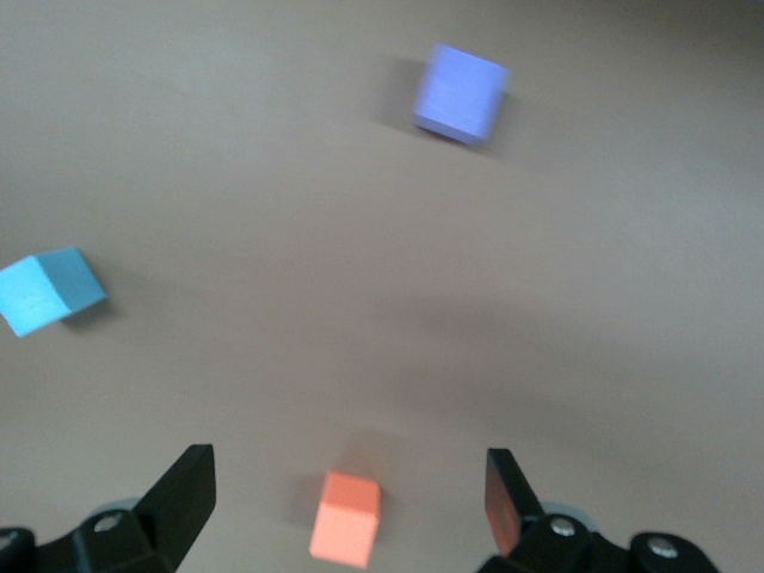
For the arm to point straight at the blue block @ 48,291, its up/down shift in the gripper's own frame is 1.0in up.
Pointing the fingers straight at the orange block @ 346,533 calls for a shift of 1.1in left and 9.4in down.
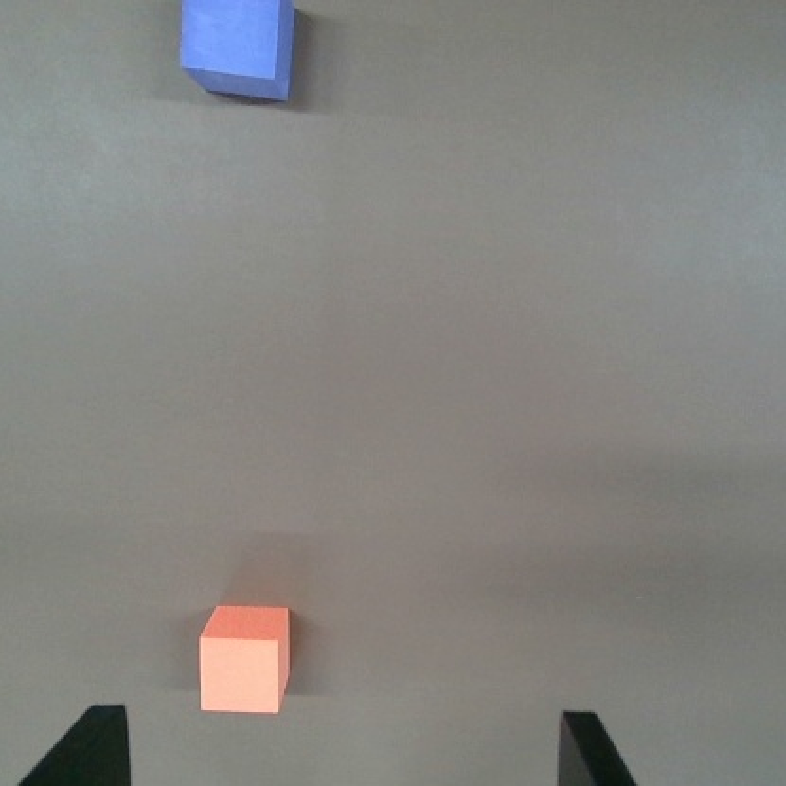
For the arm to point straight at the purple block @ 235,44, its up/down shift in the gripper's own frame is 11.2in up.
